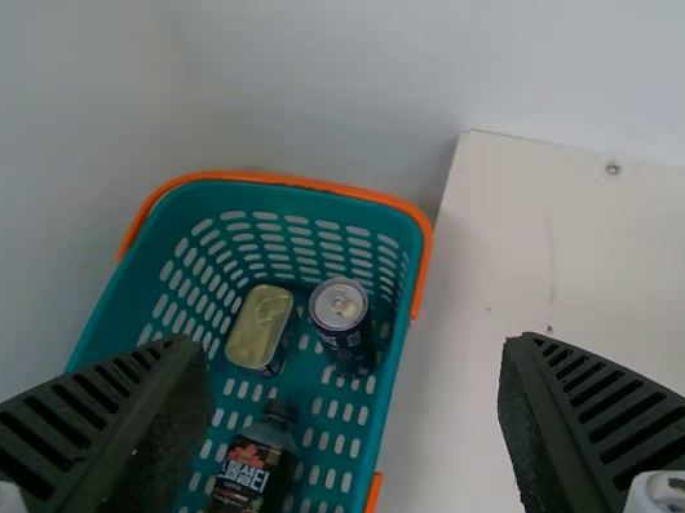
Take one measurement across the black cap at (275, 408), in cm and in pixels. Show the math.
Actual size ~ 3.5 cm
Opposite edges: (264, 406), (296, 414)
Size in the image = sqrt((296 - 264)**2 + (414 - 406)**2) = 33 px
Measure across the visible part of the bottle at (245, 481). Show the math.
Actual size ~ 6.8 cm
Opposite edges: (220, 473), (284, 496)
Size in the image = sqrt((284 - 220)**2 + (496 - 473)**2) = 68 px
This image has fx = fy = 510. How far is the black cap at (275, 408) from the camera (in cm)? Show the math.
Depth = focal length * actual size / size in the image = 510 * 3.5 / 33 = 54.1 cm
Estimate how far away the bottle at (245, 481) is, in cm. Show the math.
Depth = focal length * actual size / size in the image = 510 * 6.8 / 68 = 51.0 cm
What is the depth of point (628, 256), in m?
0.497
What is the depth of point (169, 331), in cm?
51.2
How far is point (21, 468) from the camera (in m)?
0.075
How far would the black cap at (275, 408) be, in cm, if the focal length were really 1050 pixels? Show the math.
Depth = focal length * actual size / size in the image = 1050 * 3.5 / 33 = 111.4 cm
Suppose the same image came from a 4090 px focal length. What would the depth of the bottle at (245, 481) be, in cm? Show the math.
Depth = focal length * actual size / size in the image = 4090 * 6.8 / 68 = 409.0 cm
